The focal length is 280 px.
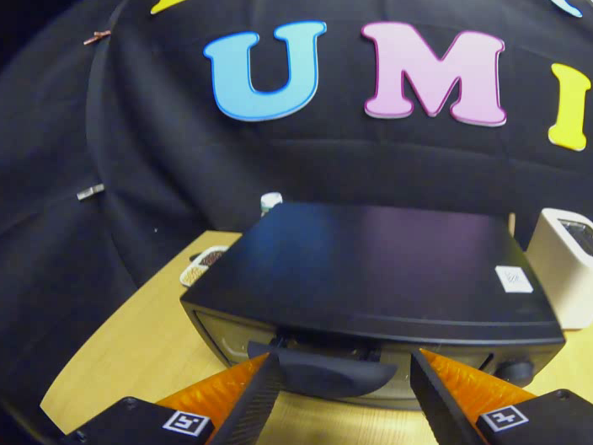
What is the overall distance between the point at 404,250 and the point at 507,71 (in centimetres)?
68.7

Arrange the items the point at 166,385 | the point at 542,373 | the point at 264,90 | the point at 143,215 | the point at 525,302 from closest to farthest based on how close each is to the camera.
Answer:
1. the point at 525,302
2. the point at 542,373
3. the point at 166,385
4. the point at 264,90
5. the point at 143,215

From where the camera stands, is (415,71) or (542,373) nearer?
(542,373)

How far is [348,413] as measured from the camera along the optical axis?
25.2cm

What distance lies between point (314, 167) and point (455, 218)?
48.0 centimetres

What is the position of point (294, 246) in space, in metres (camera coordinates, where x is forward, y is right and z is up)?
(0.291, -0.003, -0.029)

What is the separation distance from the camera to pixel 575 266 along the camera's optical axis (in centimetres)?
23.6

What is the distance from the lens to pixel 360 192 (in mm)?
731

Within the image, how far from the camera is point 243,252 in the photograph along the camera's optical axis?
29.2 centimetres

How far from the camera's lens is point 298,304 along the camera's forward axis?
0.209 meters

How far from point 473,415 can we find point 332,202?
0.724m

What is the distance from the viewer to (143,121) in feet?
2.296

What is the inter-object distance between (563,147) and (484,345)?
0.809 meters

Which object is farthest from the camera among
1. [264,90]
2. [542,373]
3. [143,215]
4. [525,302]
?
[143,215]

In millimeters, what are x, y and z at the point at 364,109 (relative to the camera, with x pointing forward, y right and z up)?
(627, 156, 328)

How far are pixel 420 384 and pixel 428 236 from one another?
0.680ft

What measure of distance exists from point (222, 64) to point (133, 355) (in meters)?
0.811

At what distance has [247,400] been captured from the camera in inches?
3.61

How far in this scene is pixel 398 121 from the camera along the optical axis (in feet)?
2.023

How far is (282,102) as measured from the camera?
665 millimetres

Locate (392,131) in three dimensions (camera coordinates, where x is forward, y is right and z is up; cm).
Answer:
(63.4, 23.0, 27.1)

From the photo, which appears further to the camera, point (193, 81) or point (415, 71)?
point (193, 81)

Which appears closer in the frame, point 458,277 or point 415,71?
point 458,277
